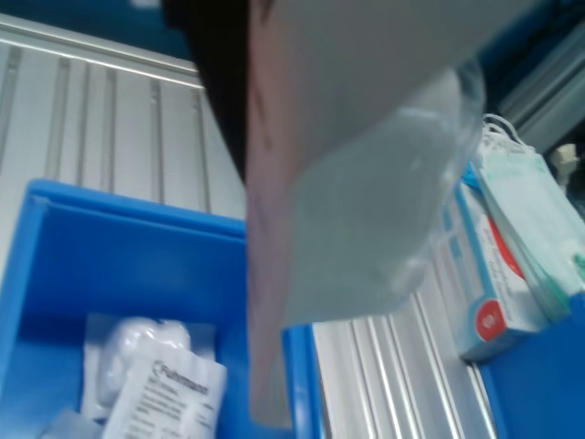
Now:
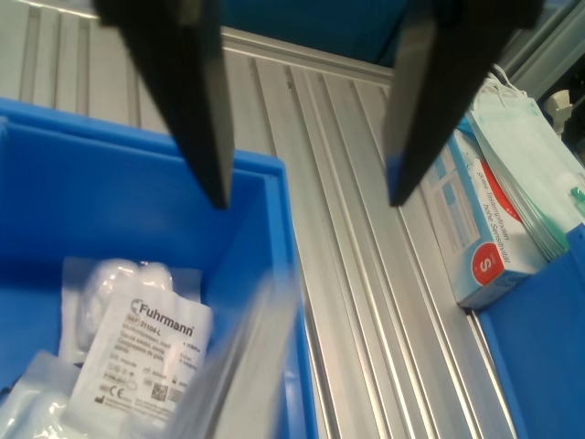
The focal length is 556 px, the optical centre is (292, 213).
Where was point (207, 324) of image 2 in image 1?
[221, 383]
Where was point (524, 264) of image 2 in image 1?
[526, 322]
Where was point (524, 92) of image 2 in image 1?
[531, 148]
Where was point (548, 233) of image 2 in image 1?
[551, 293]
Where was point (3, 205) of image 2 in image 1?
[36, 269]
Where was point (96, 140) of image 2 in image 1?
[128, 217]
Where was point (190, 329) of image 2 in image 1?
[206, 389]
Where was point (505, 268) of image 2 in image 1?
[508, 326]
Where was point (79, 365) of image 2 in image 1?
[100, 422]
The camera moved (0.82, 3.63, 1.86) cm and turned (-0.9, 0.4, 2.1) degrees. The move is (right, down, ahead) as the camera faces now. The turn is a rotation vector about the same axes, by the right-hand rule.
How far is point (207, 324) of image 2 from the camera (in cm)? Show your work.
In image 1: (221, 383)
Lens distortion: small
With the camera's turn undone = (221, 383) rotated by (0.9, -0.4, -2.1) degrees = (223, 376)
Disparity in y = 376 - 324 = 52 px
Pixels from centre = 376 - 213 = 163 px
Depth = (focal length · move down - pixels from centre · move ahead) / disparity = (556 · 3.63 - 163 · 1.86) / 52 = (2018.28 - 303.18) / 52 = 1715.1 / 52 = 33.0 cm
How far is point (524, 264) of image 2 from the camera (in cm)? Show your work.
In image 1: (526, 322)
Lens distortion: small
With the camera's turn undone = (526, 322) rotated by (0.9, -0.4, -2.1) degrees = (524, 304)
Disparity in y = 304 - 264 = 40 px
Pixels from centre = 304 - 213 = 91 px
Depth = (focal length · move down - pixels from centre · move ahead) / disparity = (556 · 3.63 - 91 · 1.86) / 40 = (2018.28 - 169.26) / 40 = 1849.02 / 40 = 46.2 cm
